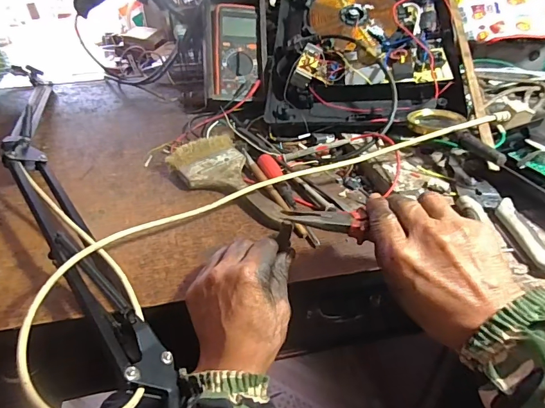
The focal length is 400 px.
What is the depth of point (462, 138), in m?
0.47
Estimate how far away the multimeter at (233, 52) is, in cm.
68.6
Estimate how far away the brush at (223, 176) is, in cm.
50.3
